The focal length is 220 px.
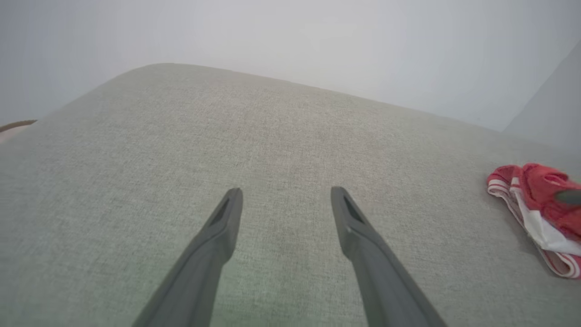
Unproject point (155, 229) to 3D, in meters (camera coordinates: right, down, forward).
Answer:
(-0.101, 0.056, 0.166)

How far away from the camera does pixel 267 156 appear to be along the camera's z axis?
9.40 inches

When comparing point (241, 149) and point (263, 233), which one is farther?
point (241, 149)

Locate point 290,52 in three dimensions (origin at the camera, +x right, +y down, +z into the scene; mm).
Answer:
(4, -273, 581)

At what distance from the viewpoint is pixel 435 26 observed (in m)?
0.51

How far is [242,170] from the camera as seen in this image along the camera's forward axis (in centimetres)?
22.0

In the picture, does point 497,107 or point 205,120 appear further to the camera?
point 497,107

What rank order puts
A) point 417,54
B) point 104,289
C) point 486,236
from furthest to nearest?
point 417,54
point 486,236
point 104,289

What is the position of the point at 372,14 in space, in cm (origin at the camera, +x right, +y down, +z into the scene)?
(19.6, -33.4, 51.2)

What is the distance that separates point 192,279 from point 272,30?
60.2cm

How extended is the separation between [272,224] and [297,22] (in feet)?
1.70

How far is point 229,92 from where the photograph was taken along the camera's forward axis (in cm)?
34.3

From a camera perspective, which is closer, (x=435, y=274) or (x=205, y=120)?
(x=435, y=274)

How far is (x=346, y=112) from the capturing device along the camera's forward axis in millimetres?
331

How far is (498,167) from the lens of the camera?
0.847ft

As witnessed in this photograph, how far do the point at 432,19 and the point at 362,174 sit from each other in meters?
0.50

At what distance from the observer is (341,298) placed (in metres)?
0.15

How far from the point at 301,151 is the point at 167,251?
157 mm

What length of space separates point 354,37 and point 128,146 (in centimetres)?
54.2

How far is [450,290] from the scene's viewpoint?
167 millimetres

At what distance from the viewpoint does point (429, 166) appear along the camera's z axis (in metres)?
0.26

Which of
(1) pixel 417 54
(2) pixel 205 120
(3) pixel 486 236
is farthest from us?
(1) pixel 417 54

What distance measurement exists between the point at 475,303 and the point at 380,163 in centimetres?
14.4
